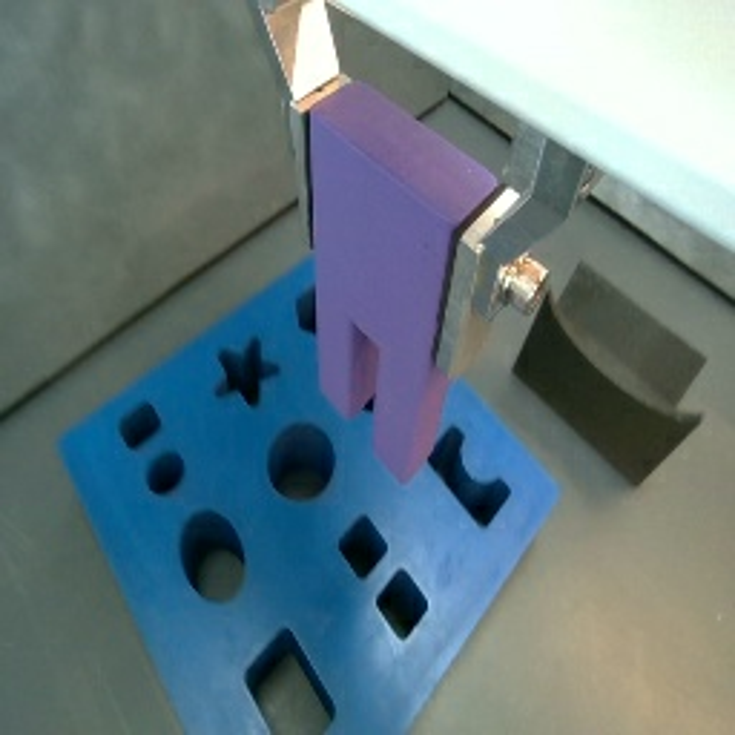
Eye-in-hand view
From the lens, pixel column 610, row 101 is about 0.065 metres away.
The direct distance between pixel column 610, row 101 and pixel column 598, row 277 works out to 0.388 metres.
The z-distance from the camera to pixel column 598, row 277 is 0.407 metres.
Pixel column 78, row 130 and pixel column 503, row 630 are 0.415 metres apart.
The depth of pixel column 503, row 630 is 0.292 metres.
